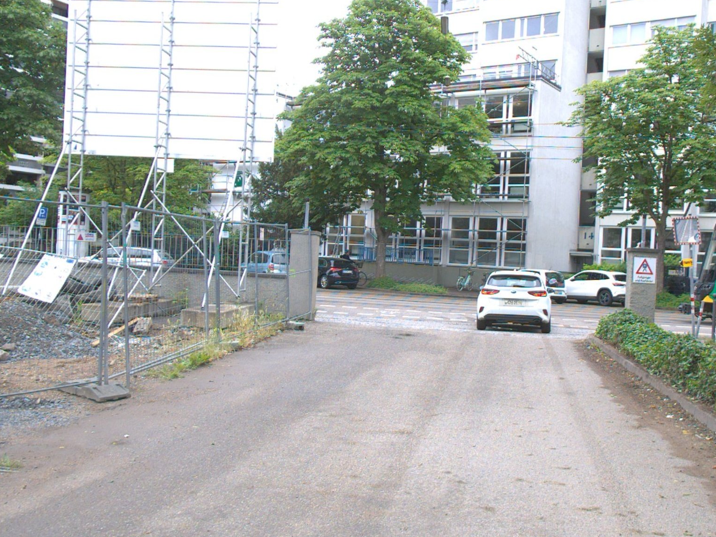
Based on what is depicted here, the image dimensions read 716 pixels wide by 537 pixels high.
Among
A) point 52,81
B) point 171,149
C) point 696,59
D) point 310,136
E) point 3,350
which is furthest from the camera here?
point 310,136

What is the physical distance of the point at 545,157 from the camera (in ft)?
144

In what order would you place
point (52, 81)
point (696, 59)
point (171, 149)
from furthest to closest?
point (52, 81), point (171, 149), point (696, 59)

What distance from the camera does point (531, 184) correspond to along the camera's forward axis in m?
43.0

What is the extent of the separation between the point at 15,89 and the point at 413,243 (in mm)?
27890

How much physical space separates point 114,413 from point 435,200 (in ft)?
133

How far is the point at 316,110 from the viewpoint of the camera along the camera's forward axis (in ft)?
116

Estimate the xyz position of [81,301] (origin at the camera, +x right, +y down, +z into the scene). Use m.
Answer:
(-5.43, 0.62, 15.02)

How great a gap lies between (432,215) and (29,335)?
37153 millimetres

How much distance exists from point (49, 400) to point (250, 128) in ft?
34.1

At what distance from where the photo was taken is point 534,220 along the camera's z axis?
4319 centimetres

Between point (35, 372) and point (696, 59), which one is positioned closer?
point (696, 59)

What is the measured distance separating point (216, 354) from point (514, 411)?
193 inches

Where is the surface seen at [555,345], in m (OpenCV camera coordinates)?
(3.74, 1.38, 14.19)

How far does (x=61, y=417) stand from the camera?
6.99 metres

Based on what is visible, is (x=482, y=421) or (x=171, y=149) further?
(x=171, y=149)

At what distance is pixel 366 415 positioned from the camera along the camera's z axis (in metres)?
7.51

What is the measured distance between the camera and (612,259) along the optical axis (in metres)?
47.7

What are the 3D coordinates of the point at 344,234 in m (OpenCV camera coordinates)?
(-0.93, -2.18, 50.63)

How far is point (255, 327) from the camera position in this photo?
13011 mm

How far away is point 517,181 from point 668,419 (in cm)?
4563

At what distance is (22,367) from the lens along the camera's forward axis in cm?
934

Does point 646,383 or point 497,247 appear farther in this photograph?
point 497,247
